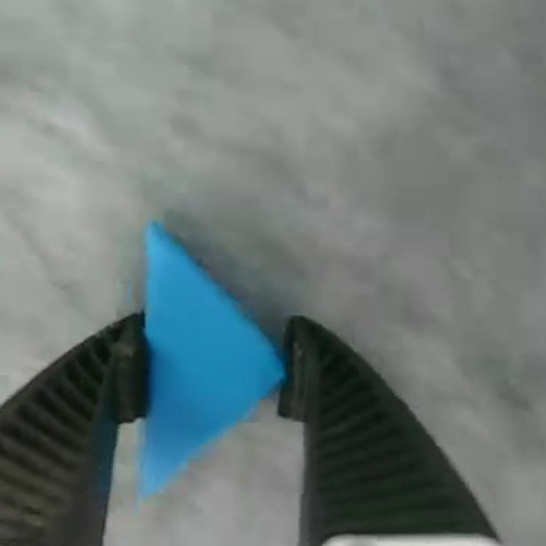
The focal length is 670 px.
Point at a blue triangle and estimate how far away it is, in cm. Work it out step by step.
Location: (213, 362)
Edge pixels: (150, 360), (281, 363)
Span in the image = √((281 - 150)² + (363 - 360)²) = 131 px
Physical span ≈ 2.3 cm
Depth = focal length × physical span / span in the image = 670 × 2.3 / 131 = 11.8 cm
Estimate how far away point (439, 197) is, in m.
0.12
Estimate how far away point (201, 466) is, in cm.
13.6
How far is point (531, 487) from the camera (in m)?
0.14
